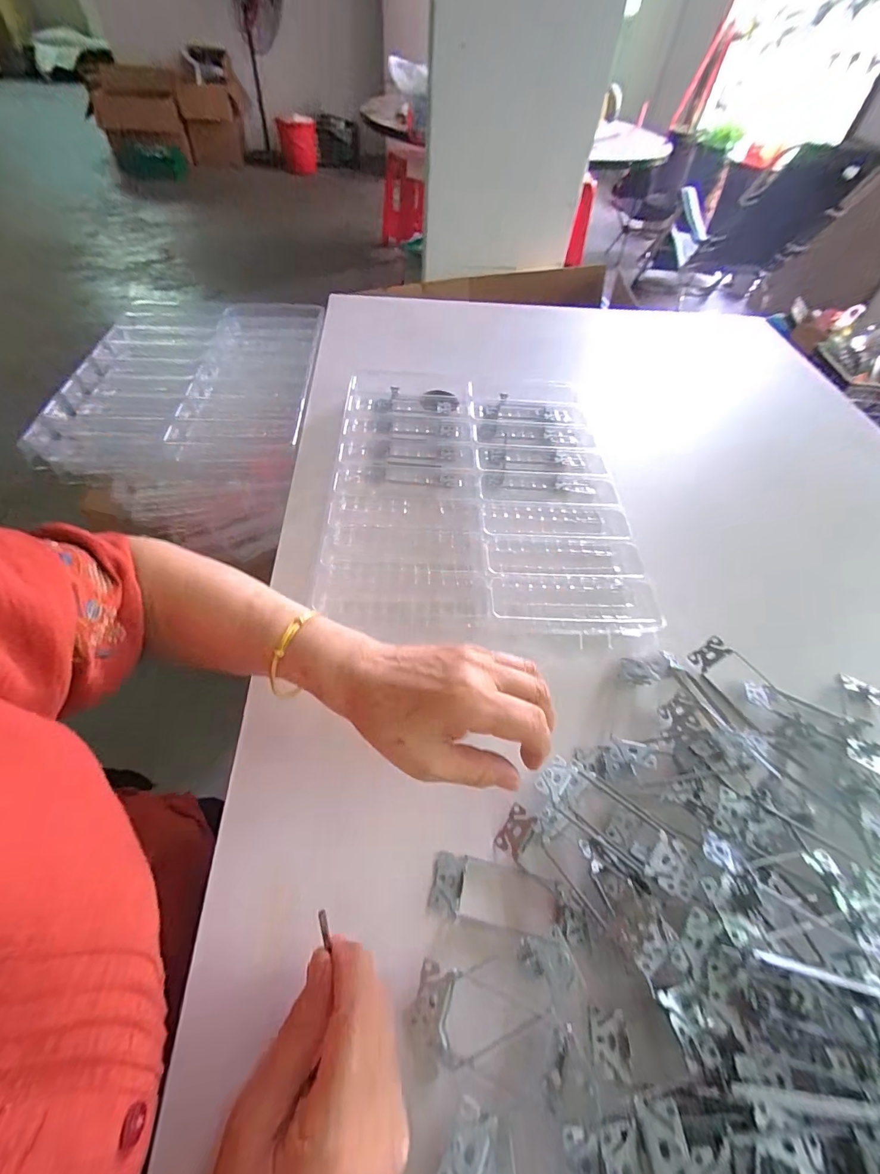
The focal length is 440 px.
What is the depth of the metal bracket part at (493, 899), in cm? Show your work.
Edge pixels: (431, 881), (556, 909)
Real size ≈ 8.9 cm
Size in pixels = √((556 − 431)² + (909 − 881)²) = 128 px
Depth = focal length × real size ÷ size in pixels = 440 × 8.9 ÷ 128 = 30.6 cm
